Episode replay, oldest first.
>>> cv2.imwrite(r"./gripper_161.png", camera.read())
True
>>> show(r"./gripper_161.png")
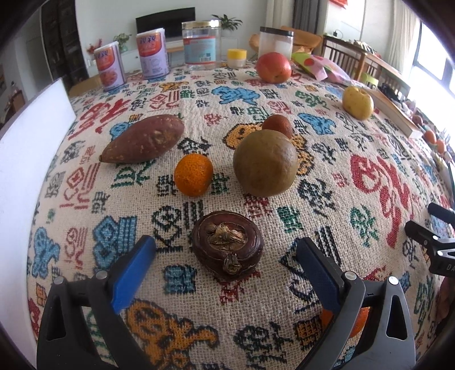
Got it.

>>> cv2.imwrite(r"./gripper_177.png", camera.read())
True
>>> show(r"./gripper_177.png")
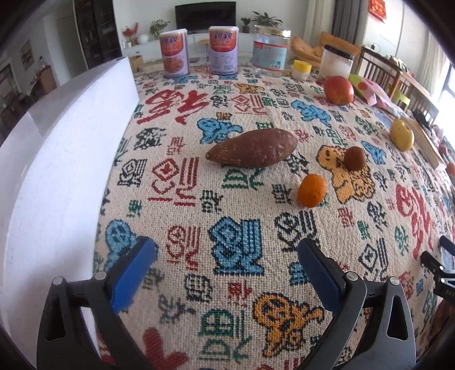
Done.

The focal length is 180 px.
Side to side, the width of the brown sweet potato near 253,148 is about 37 millimetres.
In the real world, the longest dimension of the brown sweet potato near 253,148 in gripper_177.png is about 94 millimetres.
